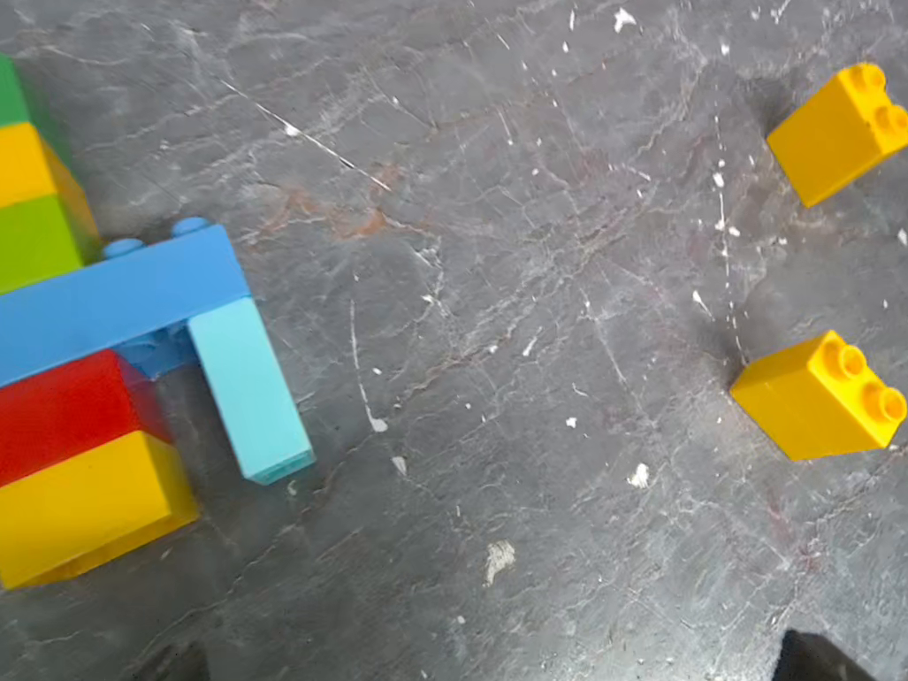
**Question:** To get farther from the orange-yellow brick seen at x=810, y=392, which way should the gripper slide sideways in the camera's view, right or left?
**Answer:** left

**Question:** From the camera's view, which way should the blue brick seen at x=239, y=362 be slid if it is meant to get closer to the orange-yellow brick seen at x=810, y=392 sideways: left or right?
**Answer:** right

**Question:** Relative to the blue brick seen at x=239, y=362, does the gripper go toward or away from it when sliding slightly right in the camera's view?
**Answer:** away from

